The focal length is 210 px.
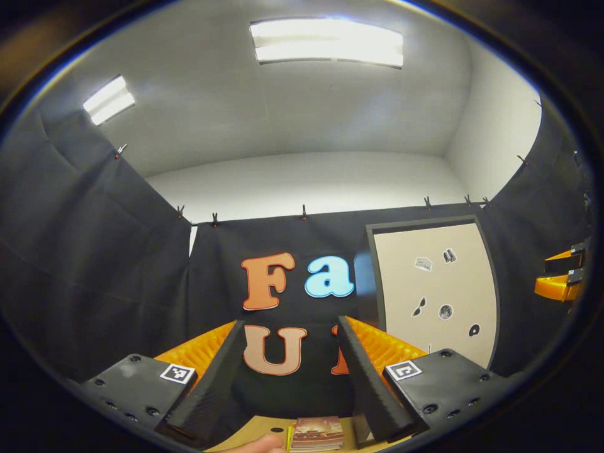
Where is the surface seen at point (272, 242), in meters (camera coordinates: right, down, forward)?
(-0.151, 0.094, 1.026)

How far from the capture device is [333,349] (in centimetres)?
68.1

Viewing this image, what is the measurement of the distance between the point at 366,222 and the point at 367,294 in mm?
559

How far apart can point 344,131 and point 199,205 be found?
6.173 ft

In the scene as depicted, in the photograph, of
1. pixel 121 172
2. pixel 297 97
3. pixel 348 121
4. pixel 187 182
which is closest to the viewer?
pixel 121 172

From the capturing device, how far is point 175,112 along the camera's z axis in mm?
1508

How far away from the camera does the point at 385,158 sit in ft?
7.099

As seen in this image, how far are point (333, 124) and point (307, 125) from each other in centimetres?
29.3

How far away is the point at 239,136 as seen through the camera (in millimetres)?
2050

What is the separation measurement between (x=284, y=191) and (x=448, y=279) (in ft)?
5.855

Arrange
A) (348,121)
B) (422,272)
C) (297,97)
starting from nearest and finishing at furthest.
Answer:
1. (422,272)
2. (297,97)
3. (348,121)

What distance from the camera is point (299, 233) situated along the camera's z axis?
3.412 ft

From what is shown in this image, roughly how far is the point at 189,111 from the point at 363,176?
81.22 inches

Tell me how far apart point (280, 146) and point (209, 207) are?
1.170 metres

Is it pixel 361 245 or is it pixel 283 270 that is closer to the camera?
pixel 361 245

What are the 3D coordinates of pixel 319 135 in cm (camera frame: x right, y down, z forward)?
(21.5, -119.4, 210.8)

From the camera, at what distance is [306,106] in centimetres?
170.3

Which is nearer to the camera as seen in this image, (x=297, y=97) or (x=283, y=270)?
(x=283, y=270)

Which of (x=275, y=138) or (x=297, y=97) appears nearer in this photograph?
(x=297, y=97)

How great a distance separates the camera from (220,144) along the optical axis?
211.6cm

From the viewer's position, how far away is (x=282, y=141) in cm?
218.8

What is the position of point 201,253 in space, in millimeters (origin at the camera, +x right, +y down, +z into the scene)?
(-559, 170, 1006)

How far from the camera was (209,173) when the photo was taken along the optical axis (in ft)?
7.357
